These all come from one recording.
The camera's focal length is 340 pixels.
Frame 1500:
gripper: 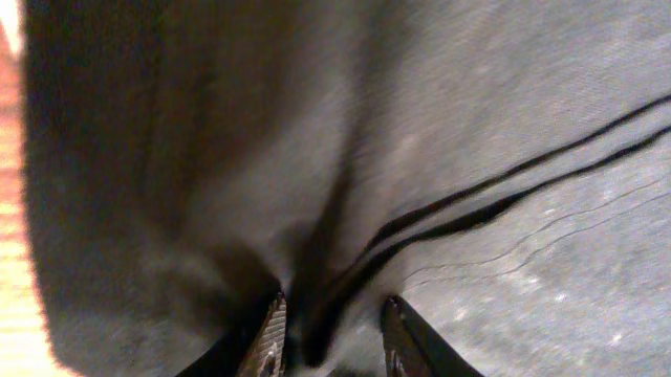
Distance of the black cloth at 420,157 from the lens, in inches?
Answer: 3.1 in.
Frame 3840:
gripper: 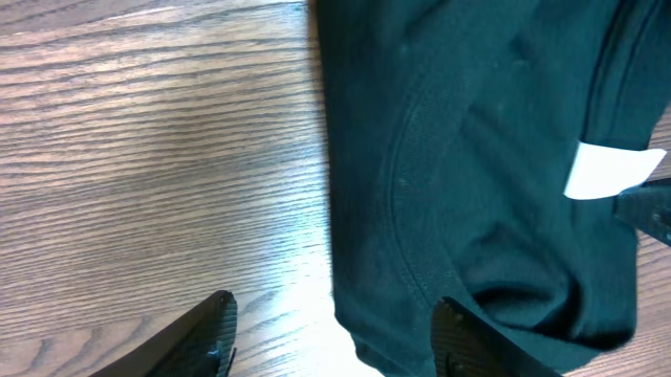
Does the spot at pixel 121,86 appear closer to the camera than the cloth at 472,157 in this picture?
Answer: Yes.
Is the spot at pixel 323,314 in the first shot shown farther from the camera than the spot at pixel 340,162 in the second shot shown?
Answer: No.
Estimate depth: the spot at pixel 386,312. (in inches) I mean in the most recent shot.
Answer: 8.1 in.
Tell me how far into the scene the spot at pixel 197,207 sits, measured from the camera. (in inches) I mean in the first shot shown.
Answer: 2.9 in.
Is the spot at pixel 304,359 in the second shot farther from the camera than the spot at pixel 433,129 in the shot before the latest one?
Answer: Yes.
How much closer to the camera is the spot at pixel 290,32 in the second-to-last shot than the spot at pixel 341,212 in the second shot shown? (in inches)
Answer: 5.3 in.
